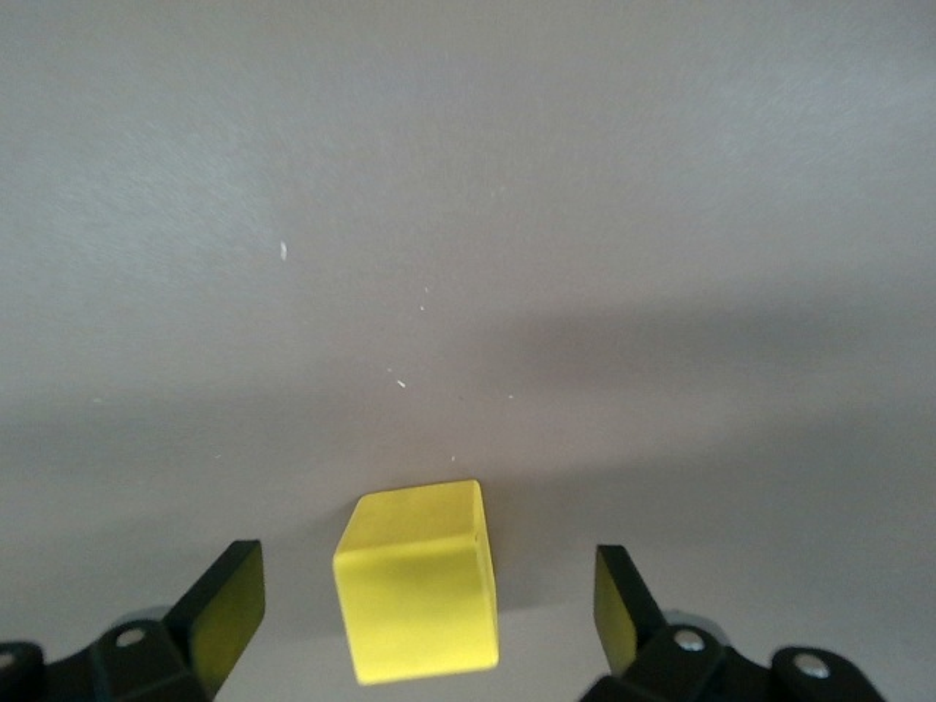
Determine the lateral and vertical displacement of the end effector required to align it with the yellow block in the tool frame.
It needs 0.7 centimeters left and 1.3 centimeters down.
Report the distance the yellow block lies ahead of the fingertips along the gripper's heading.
1.7 centimeters or so.
